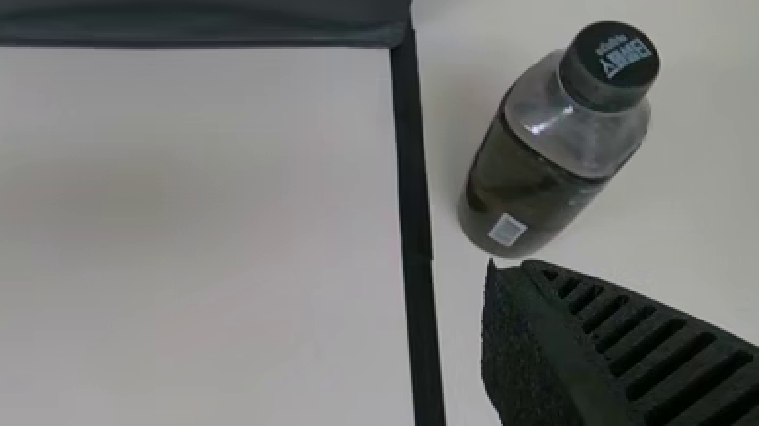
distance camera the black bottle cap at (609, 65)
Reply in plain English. The distance between the lens and the black bottle cap at (609, 65) is 33.6 cm.
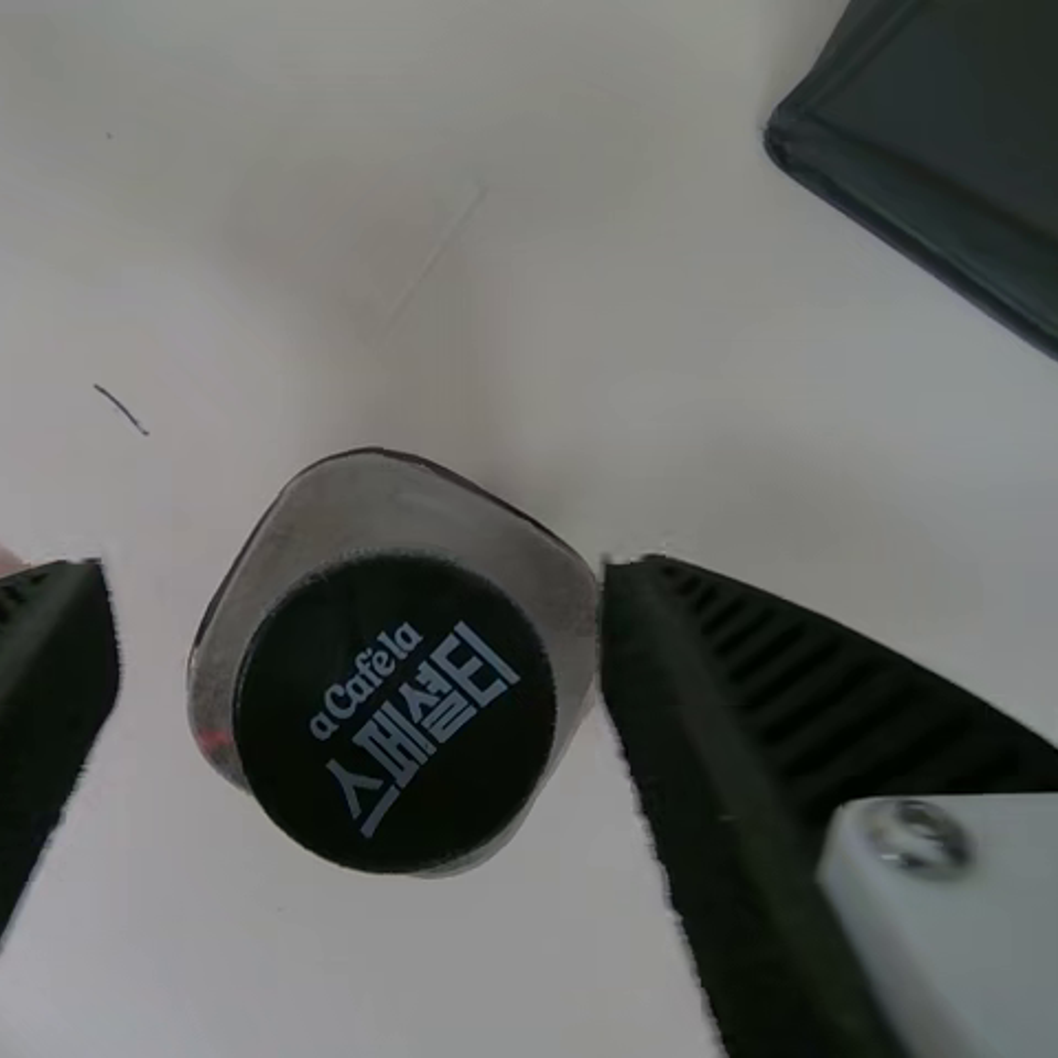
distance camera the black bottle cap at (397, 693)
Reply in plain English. The distance between the lens and the black bottle cap at (397, 693) is 10.2 cm.
